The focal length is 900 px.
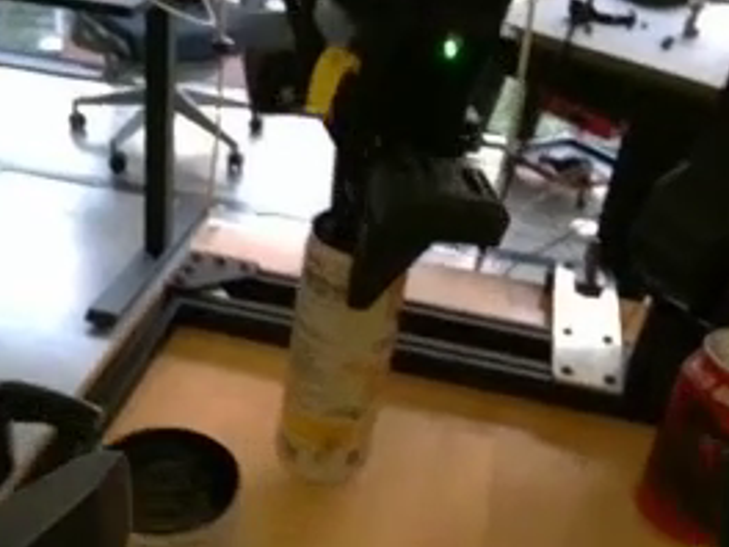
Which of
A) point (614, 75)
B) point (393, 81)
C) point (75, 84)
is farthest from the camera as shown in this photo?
point (75, 84)

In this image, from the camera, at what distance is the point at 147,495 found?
12.00 inches

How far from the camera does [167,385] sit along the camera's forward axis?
0.606m

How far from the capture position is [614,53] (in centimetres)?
94.3

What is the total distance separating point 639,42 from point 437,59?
658 millimetres

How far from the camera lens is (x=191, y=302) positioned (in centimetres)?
67.3

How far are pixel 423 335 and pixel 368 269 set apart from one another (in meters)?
0.261

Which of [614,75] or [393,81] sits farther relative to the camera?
[614,75]

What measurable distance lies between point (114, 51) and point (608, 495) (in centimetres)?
282.3

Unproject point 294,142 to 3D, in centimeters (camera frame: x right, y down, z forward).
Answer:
(-26.0, -47.2, 328.2)

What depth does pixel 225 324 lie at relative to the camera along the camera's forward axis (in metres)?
0.670

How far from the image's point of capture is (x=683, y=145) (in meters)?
0.916

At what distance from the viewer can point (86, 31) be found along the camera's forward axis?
10.020 ft

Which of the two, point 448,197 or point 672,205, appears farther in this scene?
point 672,205

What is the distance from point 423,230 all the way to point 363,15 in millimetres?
99

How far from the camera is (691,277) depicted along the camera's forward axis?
1.900ft

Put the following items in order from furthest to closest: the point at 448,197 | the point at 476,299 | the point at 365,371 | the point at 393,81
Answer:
1. the point at 476,299
2. the point at 365,371
3. the point at 393,81
4. the point at 448,197

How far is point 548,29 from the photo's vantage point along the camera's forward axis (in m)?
0.985

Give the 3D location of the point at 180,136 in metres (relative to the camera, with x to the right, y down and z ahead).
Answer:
(-0.638, -0.469, 3.107)

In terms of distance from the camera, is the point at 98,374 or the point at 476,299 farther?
the point at 476,299

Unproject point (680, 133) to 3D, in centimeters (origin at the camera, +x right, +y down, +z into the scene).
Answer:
(31.4, -13.8, 91.3)

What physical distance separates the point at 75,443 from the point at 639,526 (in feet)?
1.141

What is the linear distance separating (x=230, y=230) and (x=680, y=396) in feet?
1.420
